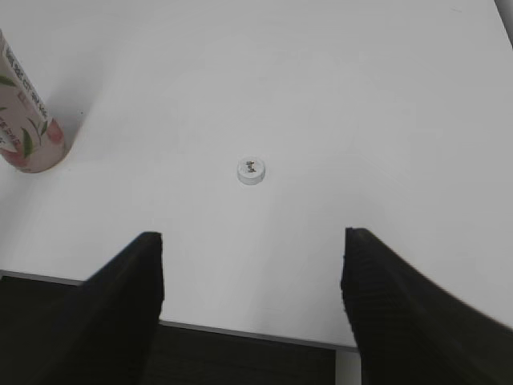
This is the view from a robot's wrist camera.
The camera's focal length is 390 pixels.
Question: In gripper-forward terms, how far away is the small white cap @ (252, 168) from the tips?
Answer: The gripper's remaining advance to be level with the small white cap @ (252, 168) is 28.3 cm.

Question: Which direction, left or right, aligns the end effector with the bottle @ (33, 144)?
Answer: Relative to the end effector, the bottle @ (33, 144) falls on the left.

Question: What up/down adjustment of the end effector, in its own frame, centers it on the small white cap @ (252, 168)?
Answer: For the arm to point straight at the small white cap @ (252, 168), its up/down shift in the end effector's frame is 8.9 cm down.

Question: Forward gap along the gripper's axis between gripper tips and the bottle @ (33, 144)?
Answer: The remaining forward travel before the fingers are even with the bottle @ (33, 144) is 28.4 cm.

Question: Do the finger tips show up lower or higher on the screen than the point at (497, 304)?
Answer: In the camera image, the finger tips appear higher than the point at (497, 304).

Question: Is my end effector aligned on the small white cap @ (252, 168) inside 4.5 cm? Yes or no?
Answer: No.

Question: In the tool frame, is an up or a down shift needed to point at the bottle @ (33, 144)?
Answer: In the gripper's frame, the vertical direction toward the bottle @ (33, 144) is down.

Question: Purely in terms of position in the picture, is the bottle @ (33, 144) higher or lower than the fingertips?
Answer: In the picture, the bottle @ (33, 144) appears higher than the fingertips.

